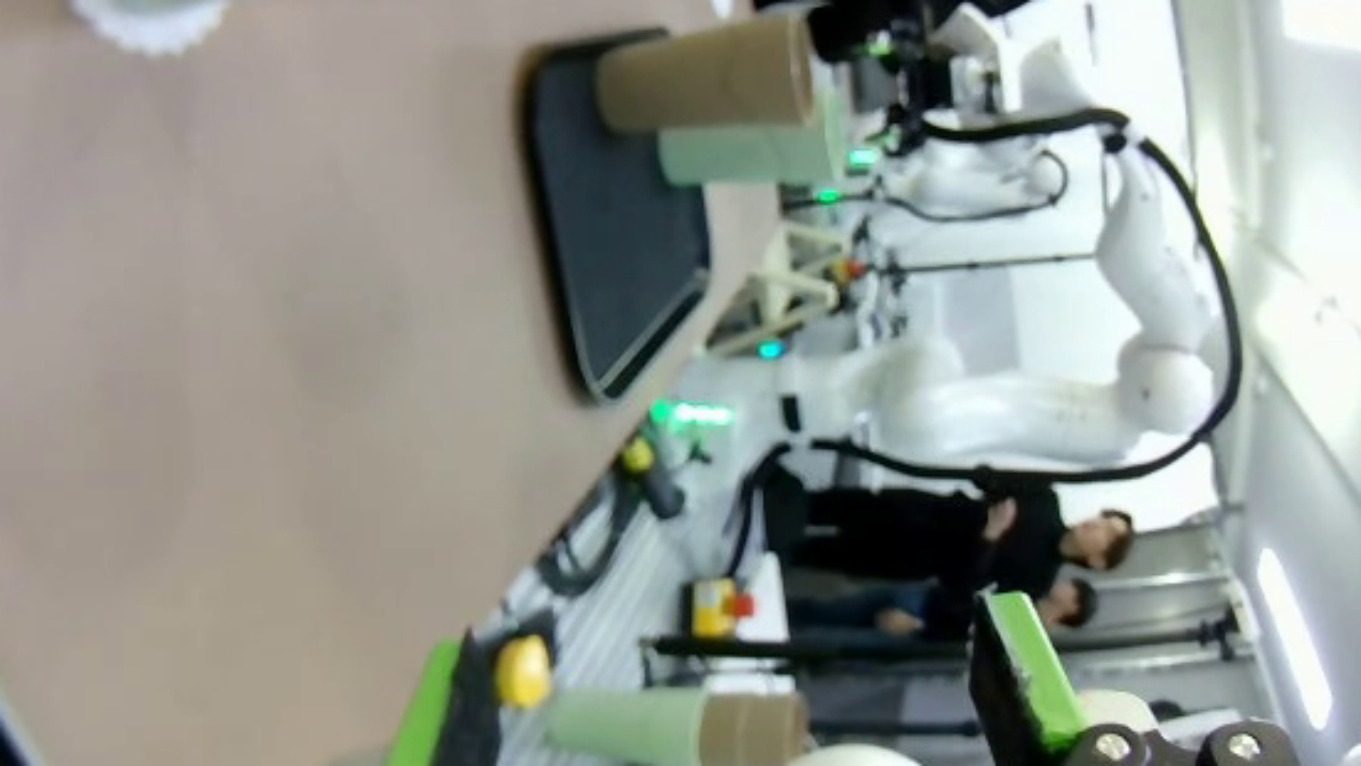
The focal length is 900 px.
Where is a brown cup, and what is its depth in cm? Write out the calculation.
Pixel: (732, 75)
Opposite edges: (702, 33), (706, 124)
Size in pixels = √((706 - 702)² + (124 - 33)²) = 91 px
Actual size ≈ 6.1 cm
Distance from the camera = focal length × actual size / size in pixels = 900 × 6.1 / 91 = 60.3 cm
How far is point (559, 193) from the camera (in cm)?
59.4
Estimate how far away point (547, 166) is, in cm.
58.0
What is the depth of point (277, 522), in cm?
36.2
